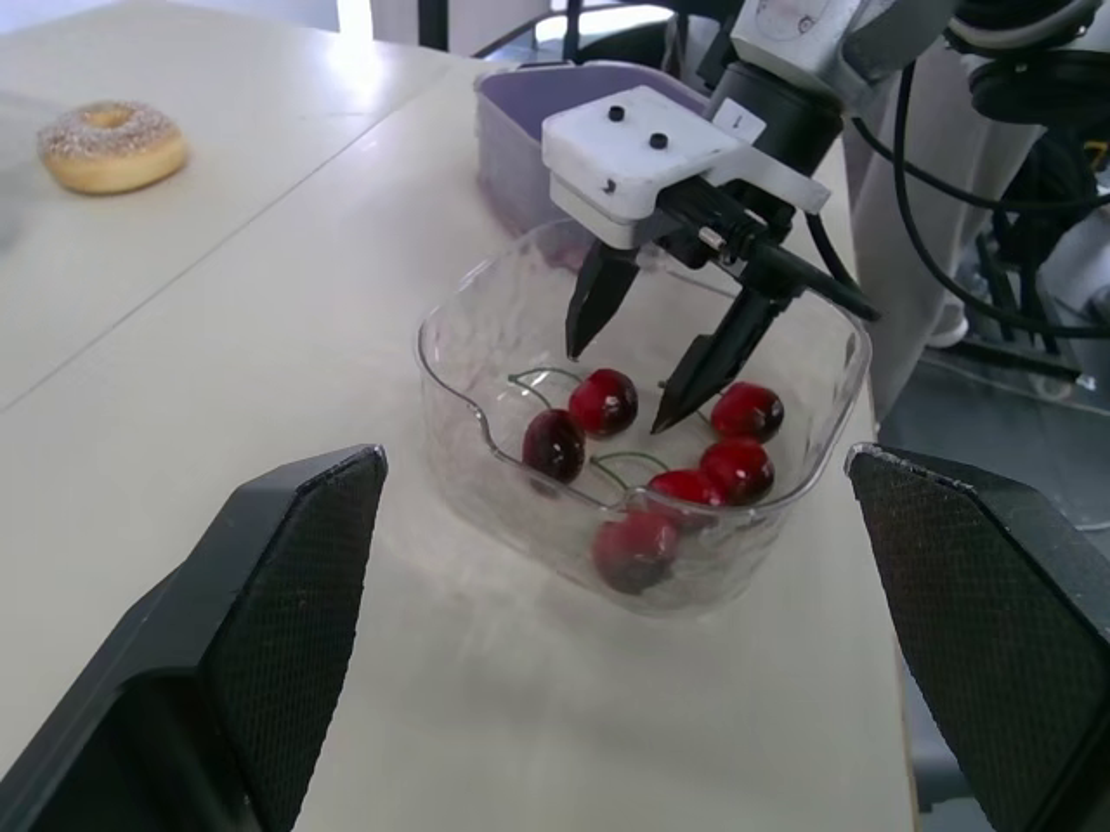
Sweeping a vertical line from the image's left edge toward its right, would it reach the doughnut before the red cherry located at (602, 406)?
Yes
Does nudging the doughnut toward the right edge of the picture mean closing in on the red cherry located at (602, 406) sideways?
Yes
